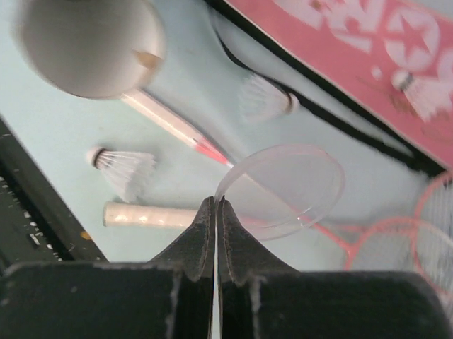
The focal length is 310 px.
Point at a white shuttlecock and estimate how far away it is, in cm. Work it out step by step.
Location: (126, 167)
Edge pixels: (116, 192), (121, 151)
Apparent span = √((121 − 116)² + (192 − 151)²) = 41 px
Actual span ≈ 4.9 cm
Depth = focal length × actual span / apparent span = 310 × 4.9 / 41 = 37.0 cm
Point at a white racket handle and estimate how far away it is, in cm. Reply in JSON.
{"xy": [124, 215], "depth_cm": 36.0}
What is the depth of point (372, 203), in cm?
44.7
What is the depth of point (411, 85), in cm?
43.9
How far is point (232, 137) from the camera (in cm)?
41.9
